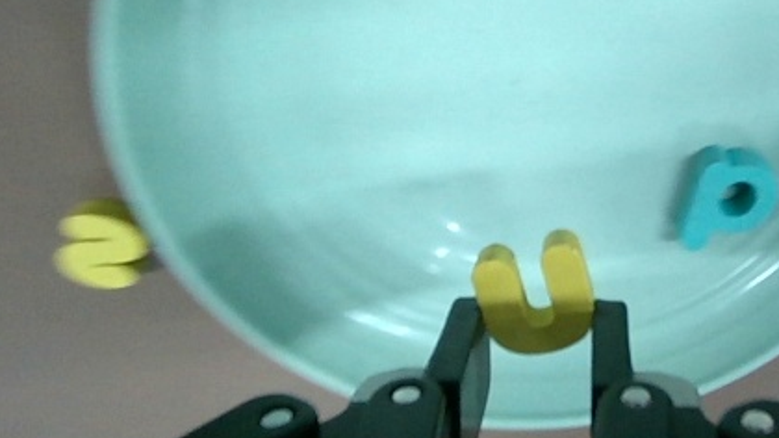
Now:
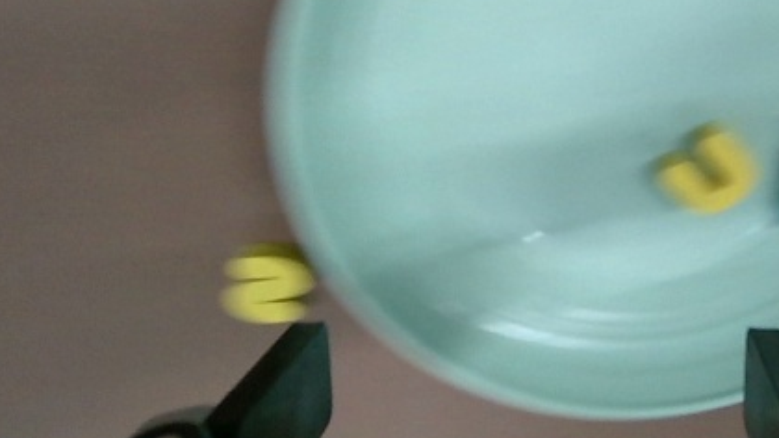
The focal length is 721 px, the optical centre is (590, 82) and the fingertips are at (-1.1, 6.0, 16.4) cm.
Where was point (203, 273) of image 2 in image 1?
[39, 228]
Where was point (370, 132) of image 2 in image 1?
[218, 93]
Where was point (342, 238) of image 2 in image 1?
[162, 197]
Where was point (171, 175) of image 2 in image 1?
[4, 119]
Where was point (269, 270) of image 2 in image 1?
[104, 230]
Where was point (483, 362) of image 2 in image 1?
[311, 343]
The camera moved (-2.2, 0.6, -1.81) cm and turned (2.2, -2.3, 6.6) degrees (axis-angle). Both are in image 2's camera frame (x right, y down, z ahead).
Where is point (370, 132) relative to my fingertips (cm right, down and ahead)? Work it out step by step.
Match in image 1: (218, 93)
Lens distortion: small
Without the rotation = (218, 93) rotated by (-2.2, 2.3, -6.6) degrees = (258, 161)
Disparity in x = 258 − 370 = -112 px
Pixels from centre = 258 − 590 = -332 px
Depth = (focal length × move right − pixels from centre × move ahead) / disparity = (721 × (-2.2) − (-332) × (-1.81)) / (-112) = (-1586.2 − 600.92) / (-112) = -2187.12 / (-112) = 19.5 cm
Right of the camera = (x − centre x) × depth / focal length = (370 − 590) × 19.5 / 721 = -6.0 cm
Down from the camera = (y − centre y) × depth / focal length = (132 − 82) × 19.5 / 721 = 1.4 cm
Offset = (right, down, depth) − fingertips = (-6.0, 1.4, 19.5) − (-1.1, 6.0, 16.4) = (-4.9, -4.6, 3.1) cm
Between the fingers? no
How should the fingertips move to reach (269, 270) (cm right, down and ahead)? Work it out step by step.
Match in image 1: (104, 230)
Lens distortion: small
Without the rotation = (104, 230) rotated by (-2.2, 2.3, -6.6) degrees = (162, 308)
Disparity in x = 162 − 269 = -107 px
Pixels from centre = 162 − 590 = -428 px
Depth = (focal length × move right − pixels from centre × move ahead) / disparity = (721 × (-2.2) − (-428) × (-1.81)) / (-107) = (-1586.2 − 774.68) / (-107) = -2360.88 / (-107) = 22.1 cm
Right of the camera = (x − centre x) × depth / focal length = (269 − 590) × 22.1 / 721 = -9.8 cm
Down from the camera = (y − centre y) × depth / focal length = (270 − 82) × 22.1 / 721 = 5.8 cm
Offset = (right, down, depth) − fingertips = (-9.8, 5.8, 22.1) − (-1.1, 6.0, 16.4) = (-8.7, -0.2, 5.7) cm
Between the fingers? no
